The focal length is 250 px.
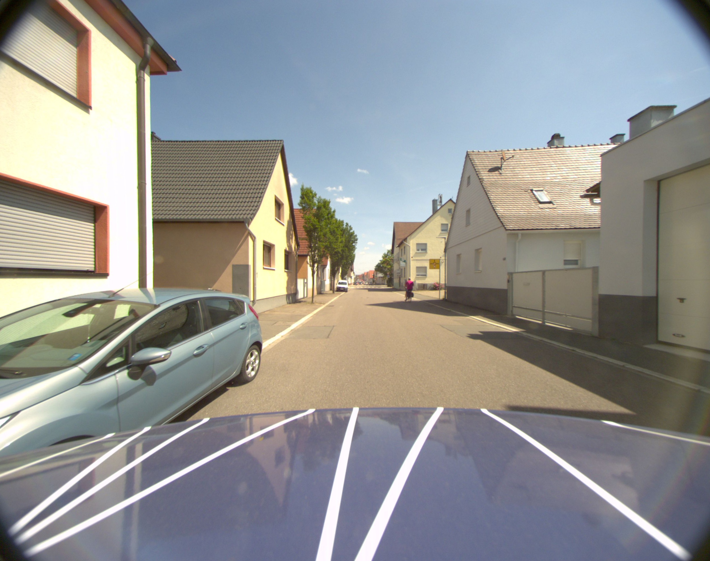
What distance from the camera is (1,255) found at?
3314 millimetres

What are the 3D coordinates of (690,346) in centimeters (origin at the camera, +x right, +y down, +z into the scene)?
(666, 126, 497)

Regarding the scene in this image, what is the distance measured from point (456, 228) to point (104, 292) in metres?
17.6

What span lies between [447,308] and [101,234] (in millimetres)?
15099

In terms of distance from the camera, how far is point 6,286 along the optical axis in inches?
126

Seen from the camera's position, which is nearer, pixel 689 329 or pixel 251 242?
pixel 689 329

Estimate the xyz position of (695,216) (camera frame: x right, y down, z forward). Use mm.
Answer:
(6697, -1315, 4922)

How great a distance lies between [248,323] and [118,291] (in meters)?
2.78

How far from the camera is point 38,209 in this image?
370 cm

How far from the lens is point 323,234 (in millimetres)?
15630

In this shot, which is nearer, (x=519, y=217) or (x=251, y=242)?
(x=251, y=242)

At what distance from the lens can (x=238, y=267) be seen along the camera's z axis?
33.9ft

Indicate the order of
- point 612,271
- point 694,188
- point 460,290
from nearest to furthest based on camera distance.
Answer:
point 694,188 < point 612,271 < point 460,290

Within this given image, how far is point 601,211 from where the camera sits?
22.2 feet

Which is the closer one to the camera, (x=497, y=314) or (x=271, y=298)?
(x=497, y=314)

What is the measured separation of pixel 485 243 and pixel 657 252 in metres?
7.61

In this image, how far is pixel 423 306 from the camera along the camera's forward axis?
17006 mm

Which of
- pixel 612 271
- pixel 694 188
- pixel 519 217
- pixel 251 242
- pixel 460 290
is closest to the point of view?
pixel 694 188

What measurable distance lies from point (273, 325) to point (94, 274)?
5720 mm

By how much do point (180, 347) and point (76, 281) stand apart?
3.01 meters

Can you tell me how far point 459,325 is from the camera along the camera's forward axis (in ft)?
32.2

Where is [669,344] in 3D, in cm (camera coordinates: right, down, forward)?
(670, 130, 534)

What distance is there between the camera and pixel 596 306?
21.8 feet
